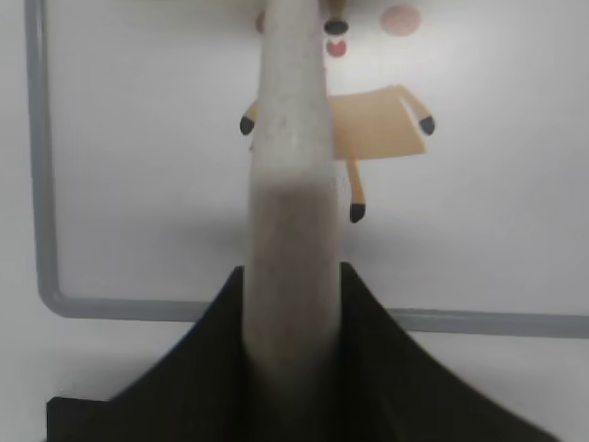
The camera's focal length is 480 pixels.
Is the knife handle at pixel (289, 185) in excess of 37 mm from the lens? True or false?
true
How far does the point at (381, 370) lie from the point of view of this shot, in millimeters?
75 mm or so.
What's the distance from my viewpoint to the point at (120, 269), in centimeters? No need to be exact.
Looks like 18 cm.
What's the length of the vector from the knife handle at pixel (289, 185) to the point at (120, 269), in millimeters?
My estimate is 116 mm.
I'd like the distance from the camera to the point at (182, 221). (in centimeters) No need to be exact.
18 cm.
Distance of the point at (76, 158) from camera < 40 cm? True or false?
true
